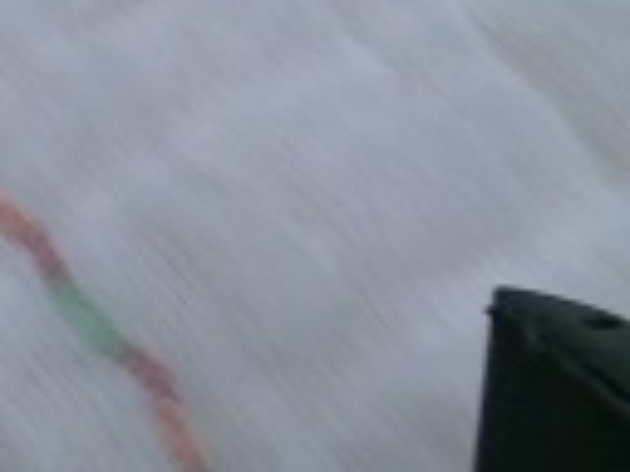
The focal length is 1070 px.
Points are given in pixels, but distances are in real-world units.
line length the spot at pixel (607, 204) to the spot at pixel (317, 326) = 57 mm
sensor-to-spot at pixel (317, 326) distance = 164 mm
camera range to the spot at pixel (607, 204) = 190 mm
